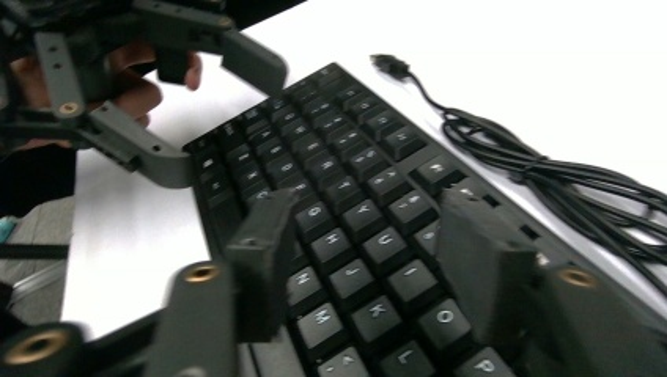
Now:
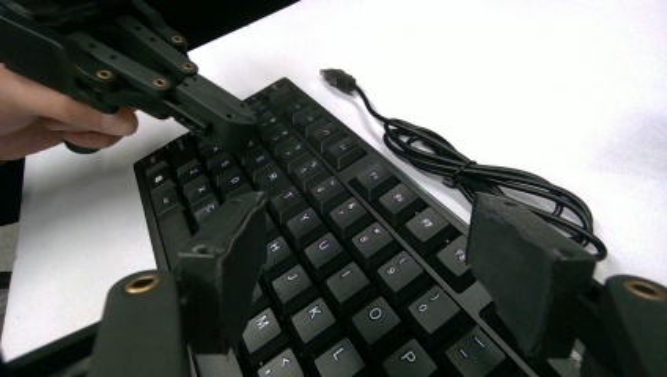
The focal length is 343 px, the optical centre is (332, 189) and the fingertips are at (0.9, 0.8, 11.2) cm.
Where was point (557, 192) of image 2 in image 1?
[648, 193]
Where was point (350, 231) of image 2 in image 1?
[412, 226]
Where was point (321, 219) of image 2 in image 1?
[381, 211]
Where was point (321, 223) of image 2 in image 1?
[381, 216]
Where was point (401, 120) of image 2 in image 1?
[460, 109]
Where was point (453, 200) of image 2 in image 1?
[522, 197]
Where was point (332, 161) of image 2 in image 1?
[390, 151]
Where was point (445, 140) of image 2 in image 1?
[510, 132]
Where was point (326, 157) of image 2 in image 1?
[383, 147]
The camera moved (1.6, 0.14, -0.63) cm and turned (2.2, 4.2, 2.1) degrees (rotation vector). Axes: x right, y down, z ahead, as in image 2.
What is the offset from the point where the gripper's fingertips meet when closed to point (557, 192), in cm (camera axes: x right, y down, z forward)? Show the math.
In image 1: (648, 193)
Lens distortion: small
With the camera's turn undone = (648, 193) rotated by (-2.2, -4.2, -2.1) degrees = (605, 195)
Shift in x = 605 − 557 = 48 px
Pixels from centre = 605 − 332 = 273 px
Depth = (focal length × move right − pixels from centre × move ahead) / shift = (343 × 1.6 − 273 × (-0.63)) / 48 = (548.8 − (-171.99)) / 48 = 720.79 / 48 = 15.0 cm
Right of the camera ≈ 10.0 cm
Down from the camera ≈ 0.1 cm
Offset = (right, down, depth) − fingertips = (10.0, 0.1, 15.0) − (0.9, 0.8, 11.2) = (9.1, -0.7, 3.8) cm
Is that point where the fingertips would close? no
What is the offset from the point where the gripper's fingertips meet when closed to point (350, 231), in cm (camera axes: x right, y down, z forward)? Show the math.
In image 1: (412, 226)
Lens distortion: small
With the camera's turn undone = (412, 226) rotated by (-2.2, -4.2, -2.1) degrees = (388, 236)
Shift in x = 388 − 350 = 38 px
Pixels from centre = 388 − 332 = 56 px
Depth = (focal length × move right − pixels from centre × move ahead) / shift = (343 × 1.6 − 56 × (-0.63)) / 38 = (548.8 − (-35.28)) / 38 = 584.08 / 38 = 15.4 cm
Right of the camera = (x − centre x) × depth / focal length = (350 − 332) × 15.4 / 343 = 0.8 cm
Down from the camera = (y − centre y) × depth / focal length = (231 − 189) × 15.4 / 343 = 1.9 cm
Offset = (right, down, depth) − fingertips = (0.8, 1.9, 15.4) − (0.9, 0.8, 11.2) = (-0.1, 1.1, 4.2) cm
Is that point where the fingertips would close? no
